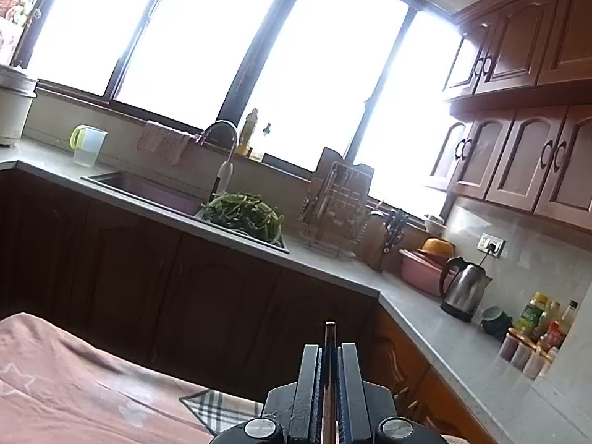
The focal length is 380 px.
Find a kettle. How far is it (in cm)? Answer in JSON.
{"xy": [461, 297], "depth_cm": 146.0}
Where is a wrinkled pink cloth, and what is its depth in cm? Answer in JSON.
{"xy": [39, 409], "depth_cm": 31.1}
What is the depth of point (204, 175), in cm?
164.6
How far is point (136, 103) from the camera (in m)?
1.71
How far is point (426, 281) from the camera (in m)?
1.65
